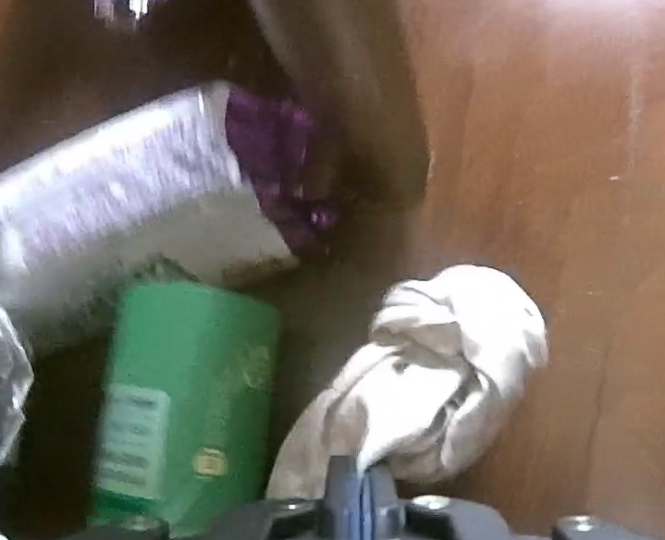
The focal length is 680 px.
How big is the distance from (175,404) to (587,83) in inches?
6.87

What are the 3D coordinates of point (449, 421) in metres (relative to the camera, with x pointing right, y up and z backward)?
(0.025, -0.032, -0.142)

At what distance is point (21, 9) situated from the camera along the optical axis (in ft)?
1.015

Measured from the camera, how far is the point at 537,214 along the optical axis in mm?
220

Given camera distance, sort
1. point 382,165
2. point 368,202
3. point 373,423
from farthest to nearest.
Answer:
point 368,202, point 382,165, point 373,423

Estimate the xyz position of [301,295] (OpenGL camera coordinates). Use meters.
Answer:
(-0.010, -0.009, -0.232)

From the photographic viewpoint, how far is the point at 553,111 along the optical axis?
0.227 meters

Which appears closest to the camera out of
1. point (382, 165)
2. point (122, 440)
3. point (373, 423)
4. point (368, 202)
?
point (373, 423)

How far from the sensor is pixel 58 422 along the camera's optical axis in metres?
0.244

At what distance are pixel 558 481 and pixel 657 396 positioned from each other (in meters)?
0.041

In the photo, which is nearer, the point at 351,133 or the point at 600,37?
the point at 351,133

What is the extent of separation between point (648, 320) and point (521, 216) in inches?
2.13

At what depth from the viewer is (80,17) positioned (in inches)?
11.63

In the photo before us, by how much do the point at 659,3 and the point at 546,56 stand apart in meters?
0.054

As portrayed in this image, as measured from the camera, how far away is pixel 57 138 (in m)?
0.278

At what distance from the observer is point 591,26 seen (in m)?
0.231

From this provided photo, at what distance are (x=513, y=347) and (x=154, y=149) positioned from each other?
120mm

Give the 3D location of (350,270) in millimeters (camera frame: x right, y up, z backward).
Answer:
(6, 0, -230)

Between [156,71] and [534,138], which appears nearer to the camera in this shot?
[534,138]

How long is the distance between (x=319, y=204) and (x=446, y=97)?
6.9 centimetres

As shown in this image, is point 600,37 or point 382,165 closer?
point 382,165

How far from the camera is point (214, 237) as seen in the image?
20.0cm

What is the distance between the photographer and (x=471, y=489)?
20.2cm
